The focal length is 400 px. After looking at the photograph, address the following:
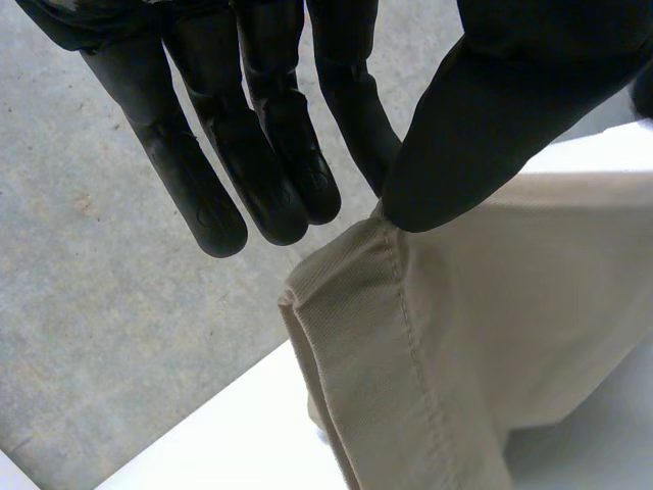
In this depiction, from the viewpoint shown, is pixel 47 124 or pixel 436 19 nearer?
pixel 47 124

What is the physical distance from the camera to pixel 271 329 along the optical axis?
30.71 inches

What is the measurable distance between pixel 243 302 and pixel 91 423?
1.066 feet

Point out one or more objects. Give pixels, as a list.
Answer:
- shorts (459,306)

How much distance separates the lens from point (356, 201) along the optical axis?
2.725ft

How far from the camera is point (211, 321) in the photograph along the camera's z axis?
0.741m

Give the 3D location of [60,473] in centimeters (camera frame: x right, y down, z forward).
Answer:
(-45.0, 37.9, 67.0)

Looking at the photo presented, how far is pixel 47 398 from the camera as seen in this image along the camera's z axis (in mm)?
658

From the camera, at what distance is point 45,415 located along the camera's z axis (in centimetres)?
65.8

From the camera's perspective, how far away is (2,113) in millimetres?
615

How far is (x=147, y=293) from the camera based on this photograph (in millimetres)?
701

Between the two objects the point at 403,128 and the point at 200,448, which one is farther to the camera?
the point at 403,128

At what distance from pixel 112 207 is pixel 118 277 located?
0.119 meters

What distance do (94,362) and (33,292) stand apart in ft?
0.496

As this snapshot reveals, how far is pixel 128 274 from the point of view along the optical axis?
2.261 ft

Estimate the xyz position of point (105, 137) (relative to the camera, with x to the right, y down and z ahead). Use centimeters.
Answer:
(-37.2, -18.7, 66.7)

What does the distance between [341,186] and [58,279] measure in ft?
1.734
